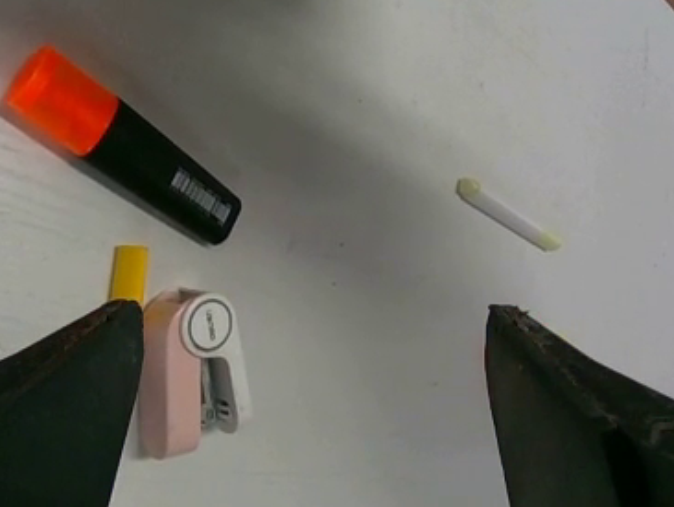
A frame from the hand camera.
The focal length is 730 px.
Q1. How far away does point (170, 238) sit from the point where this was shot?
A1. 12.0 in

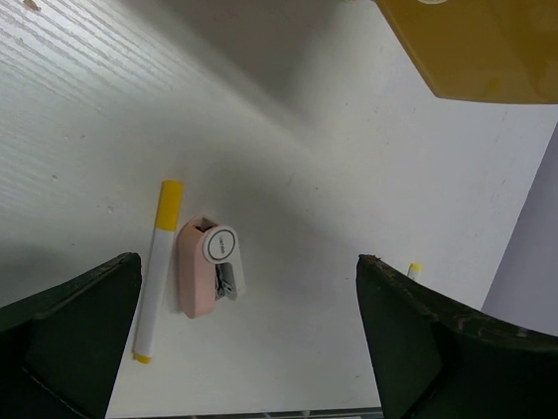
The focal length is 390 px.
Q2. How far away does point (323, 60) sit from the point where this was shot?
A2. 12.1 in

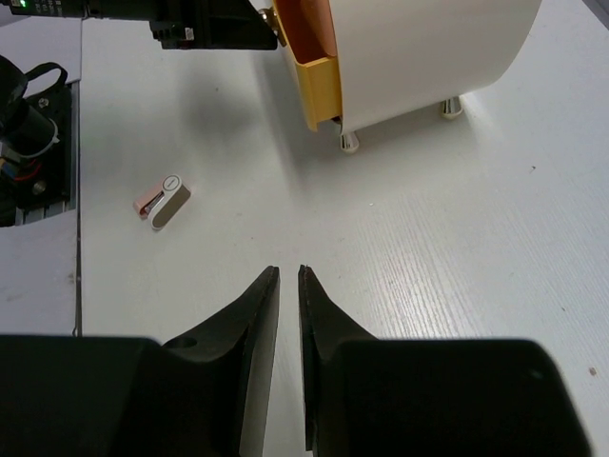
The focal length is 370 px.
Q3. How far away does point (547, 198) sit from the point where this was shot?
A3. 15.2 in

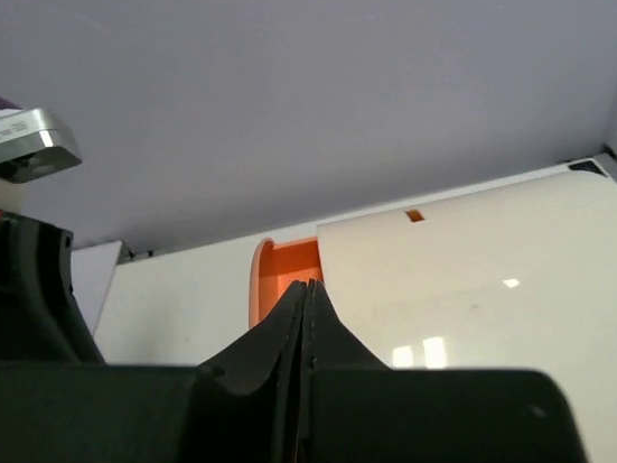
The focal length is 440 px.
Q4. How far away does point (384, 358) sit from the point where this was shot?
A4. 7.1 in

